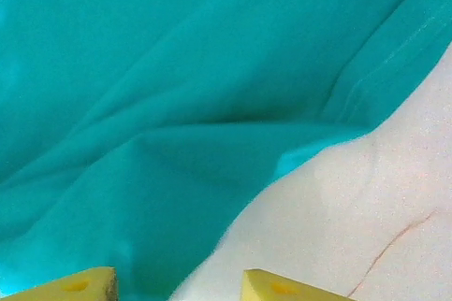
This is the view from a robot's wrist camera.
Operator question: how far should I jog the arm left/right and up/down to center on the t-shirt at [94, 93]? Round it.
0.04 meters to the left and 0.02 meters up should do it.
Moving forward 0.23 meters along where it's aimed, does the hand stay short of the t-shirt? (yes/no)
No.
